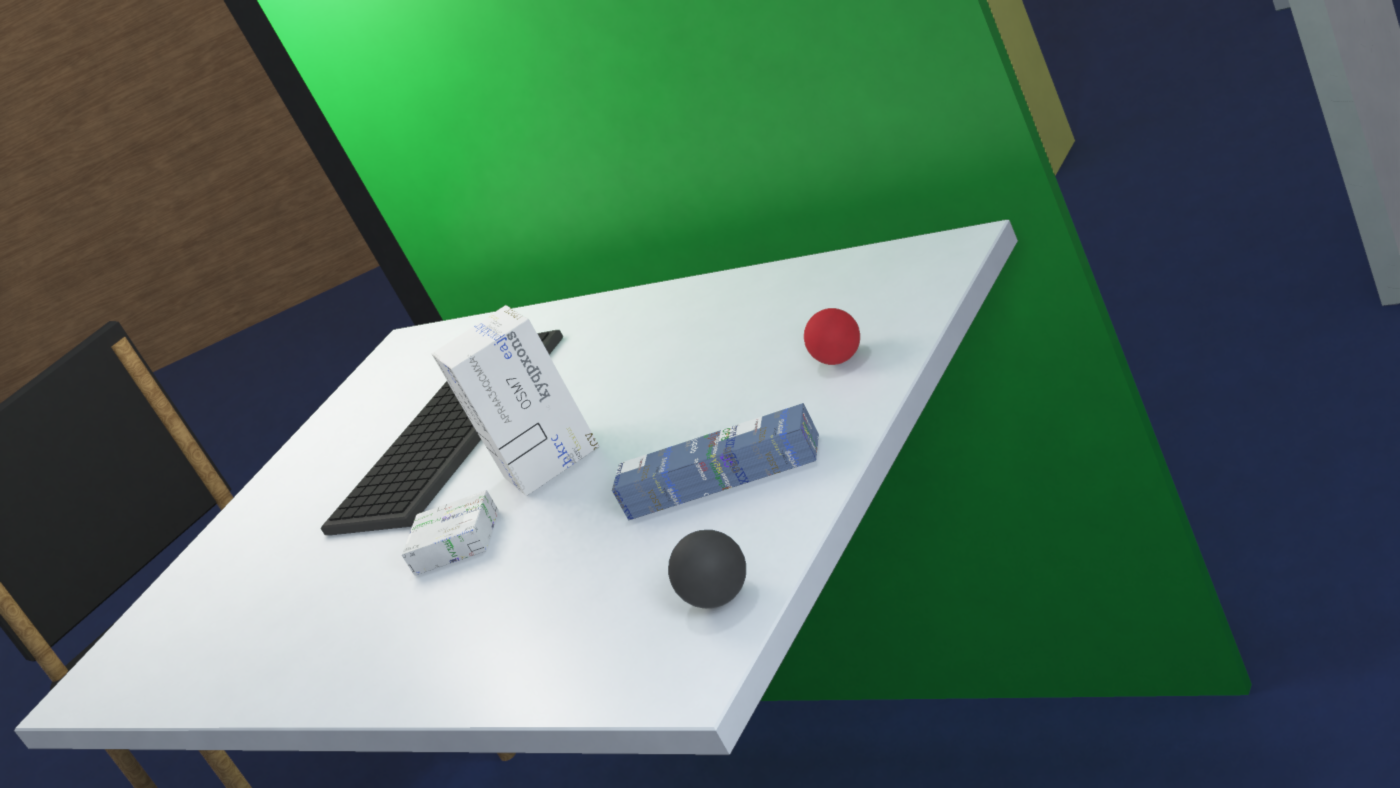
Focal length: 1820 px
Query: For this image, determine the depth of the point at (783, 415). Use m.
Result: 1.70 m
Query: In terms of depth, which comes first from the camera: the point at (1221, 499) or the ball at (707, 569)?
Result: the ball at (707, 569)
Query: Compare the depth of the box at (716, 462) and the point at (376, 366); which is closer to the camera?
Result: the box at (716, 462)
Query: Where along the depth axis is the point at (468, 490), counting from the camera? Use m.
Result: 1.94 m
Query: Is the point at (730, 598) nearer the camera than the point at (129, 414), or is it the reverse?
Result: the point at (730, 598)
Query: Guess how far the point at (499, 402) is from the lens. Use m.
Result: 1.83 m
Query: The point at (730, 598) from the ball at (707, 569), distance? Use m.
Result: 0.04 m
